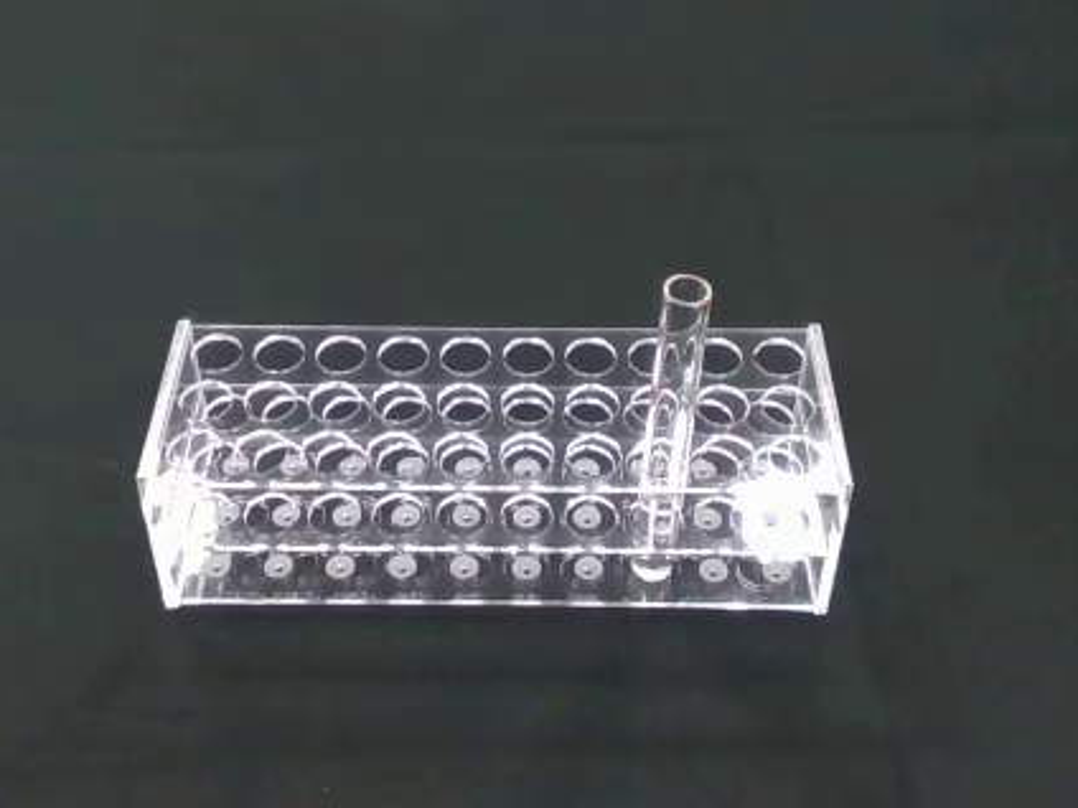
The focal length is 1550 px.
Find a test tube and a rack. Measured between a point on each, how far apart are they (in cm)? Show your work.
Test tube: at (677, 402), depth ≈ 53.9 cm
Rack: at (499, 466), depth ≈ 56.5 cm
Gap across the image ≈ 6.7 cm
Depth gap = 56.5 - 53.9 = 2.6 cm
Straight-line distance = sqrt(gap across the image^2 + depth gap^2) = sqrt(6.7^2 + 2.6^2) = 7.2 cm
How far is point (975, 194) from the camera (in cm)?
77.6
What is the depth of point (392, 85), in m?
0.85
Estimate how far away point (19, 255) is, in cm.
74.5
